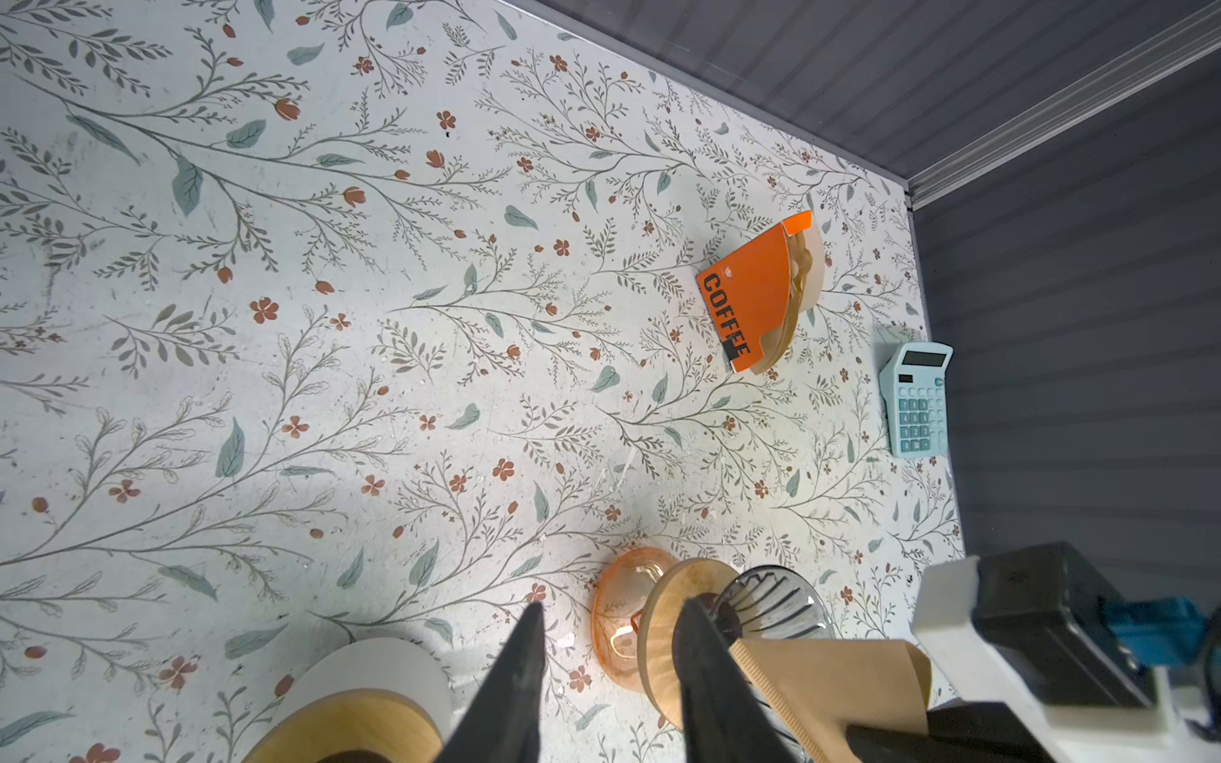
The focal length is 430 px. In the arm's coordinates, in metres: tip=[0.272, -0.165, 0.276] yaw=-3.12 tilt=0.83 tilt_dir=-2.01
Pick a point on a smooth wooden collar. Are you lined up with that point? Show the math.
Smooth wooden collar: pixel (660, 634)
Where the gripper would land if it went straight down: (453, 540)
Gap right in the picture: about 0.120 m
Gap up in the picture: about -0.053 m
Picture right, in the arm's axes = (cos(yaw), sin(yaw)) = (cos(-3.12), sin(-3.12)) = (-1.000, -0.022)
Picture up, in the arm's axes = (-sin(yaw), cos(yaw)) = (0.022, -1.000)
Move = gap right * picture right + gap up * picture up = 0.120 * (-1.000, -0.022) + (-0.053) * (0.022, -1.000) = (-0.121, 0.050) m
New position = tip + move = (0.272, -0.165) + (-0.121, 0.050) = (0.151, -0.115) m
Distance to move = sqrt((-0.121)^2 + 0.050^2) = 0.131 m
Lined up (within 0.02 m)? 0.131 >= 0.02, so no
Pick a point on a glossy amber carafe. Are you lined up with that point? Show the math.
Glossy amber carafe: pixel (617, 620)
Where the gripper would land if it went straight down: (453, 540)
Gap right in the picture: about 0.130 m
Gap up in the picture: about -0.062 m
Picture right, in the arm's axes = (cos(yaw), sin(yaw)) = (cos(-3.12), sin(-3.12)) = (-1.000, -0.022)
Picture up, in the arm's axes = (-sin(yaw), cos(yaw)) = (0.022, -1.000)
Move = gap right * picture right + gap up * picture up = 0.130 * (-1.000, -0.022) + (-0.062) * (0.022, -1.000) = (-0.131, 0.059) m
New position = tip + move = (0.272, -0.165) + (-0.131, 0.059) = (0.141, -0.106) m
Distance to move = sqrt((-0.131)^2 + 0.059^2) = 0.144 m
Lined up (within 0.02 m)? 0.144 >= 0.02, so no
